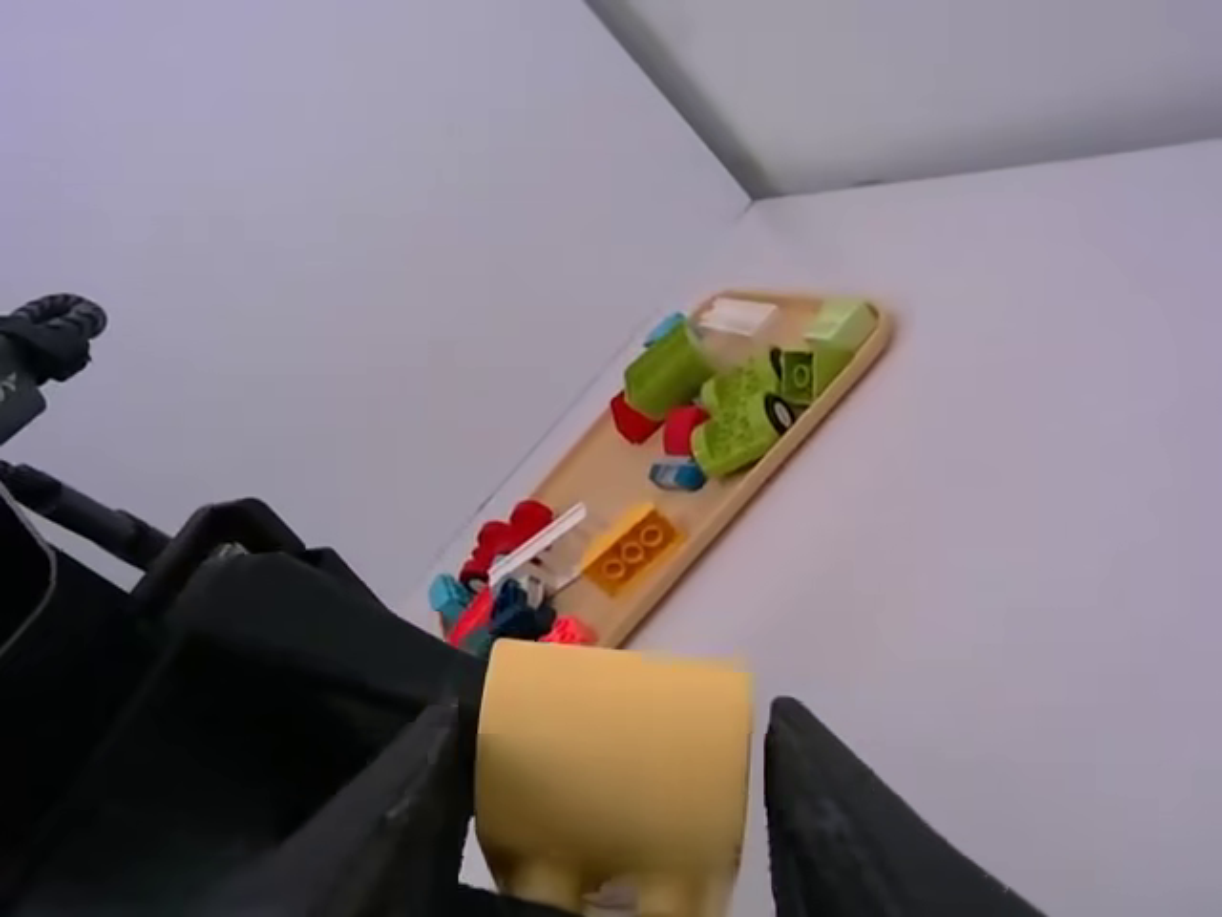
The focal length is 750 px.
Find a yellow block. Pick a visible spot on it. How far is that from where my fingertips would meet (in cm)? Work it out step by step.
Where the fingertips would meet: at (618, 742), depth ≈ 9.5 cm
Yellow block: at (611, 755), depth ≈ 8.4 cm
Forward = object depth − fingertip depth = 8.4 − 9.5 = -1.1 cm
Right of the fingertips ≈ -0.1 cm
Down from the fingertips ≈ -0.2 cm
Distance = √(forward² + right² + down²) = √((-1.1)² + (-0.1)² + (-0.2)²) = 1.1 cm
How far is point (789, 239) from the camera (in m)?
0.667
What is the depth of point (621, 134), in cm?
74.7
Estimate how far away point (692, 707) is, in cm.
8.5
